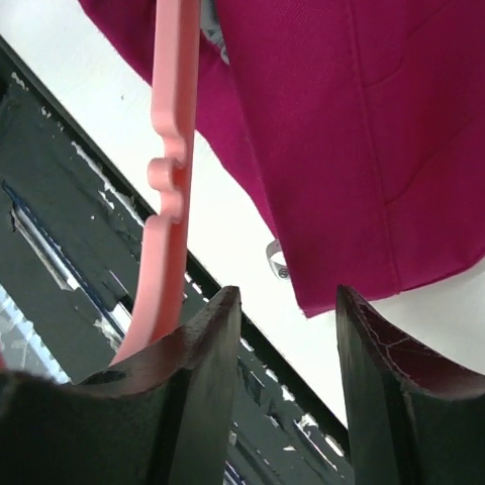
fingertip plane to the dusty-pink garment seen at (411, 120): 69 mm
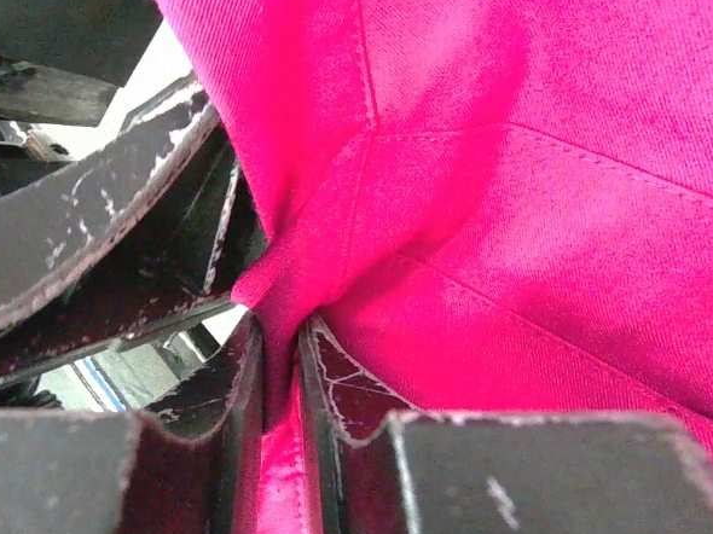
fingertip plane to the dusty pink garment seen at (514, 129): 23 mm
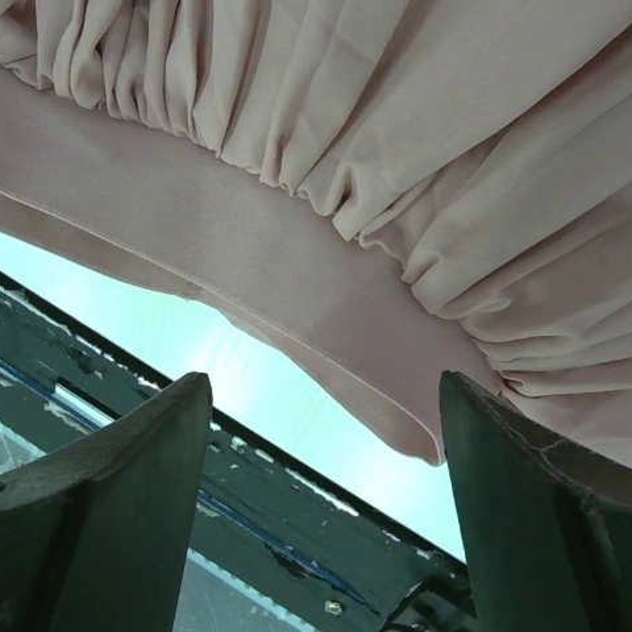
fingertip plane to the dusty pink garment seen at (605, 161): 49 mm
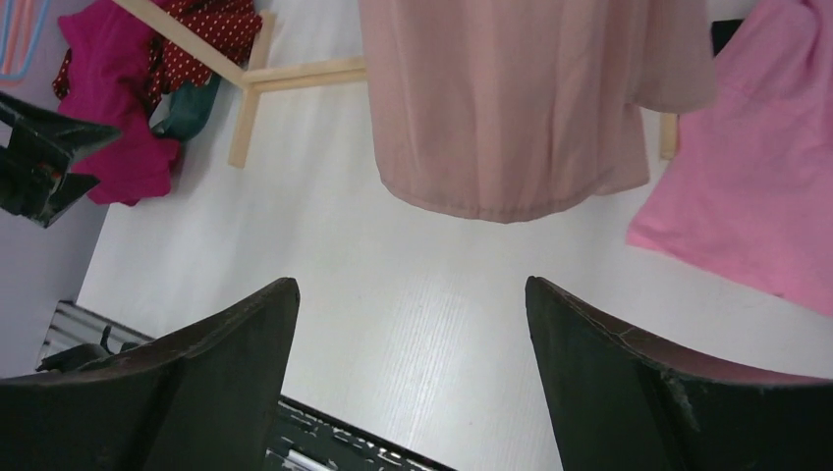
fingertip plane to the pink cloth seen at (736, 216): 187 mm
